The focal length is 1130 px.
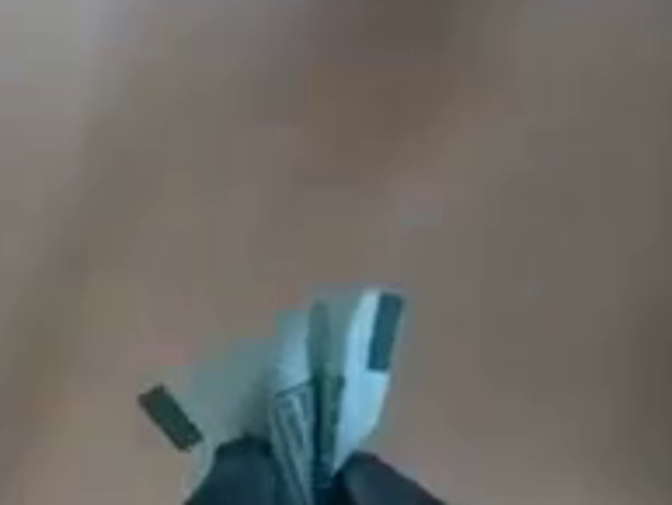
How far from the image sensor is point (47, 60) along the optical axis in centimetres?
12.2

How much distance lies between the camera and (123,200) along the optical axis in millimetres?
125

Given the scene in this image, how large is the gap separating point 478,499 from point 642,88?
2.13 inches

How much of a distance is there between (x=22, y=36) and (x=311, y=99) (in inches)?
1.31

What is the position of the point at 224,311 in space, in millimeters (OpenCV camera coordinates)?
(-13, 7, 130)

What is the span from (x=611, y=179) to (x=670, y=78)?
1.5 cm

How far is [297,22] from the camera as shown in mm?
130

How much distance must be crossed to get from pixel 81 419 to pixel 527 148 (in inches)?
2.44

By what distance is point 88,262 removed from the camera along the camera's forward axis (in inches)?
4.90

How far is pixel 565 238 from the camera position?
0.467ft

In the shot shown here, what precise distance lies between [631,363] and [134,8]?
0.075 metres

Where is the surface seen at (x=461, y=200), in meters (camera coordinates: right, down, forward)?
(0.014, -0.006, 0.138)

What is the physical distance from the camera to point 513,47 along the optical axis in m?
0.139

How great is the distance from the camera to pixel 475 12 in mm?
137

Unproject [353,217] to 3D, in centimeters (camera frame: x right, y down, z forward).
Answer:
(0.2, -0.4, 13.4)

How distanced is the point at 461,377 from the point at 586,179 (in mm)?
29

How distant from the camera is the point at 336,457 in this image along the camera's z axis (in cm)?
10.2

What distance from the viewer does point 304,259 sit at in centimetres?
13.2
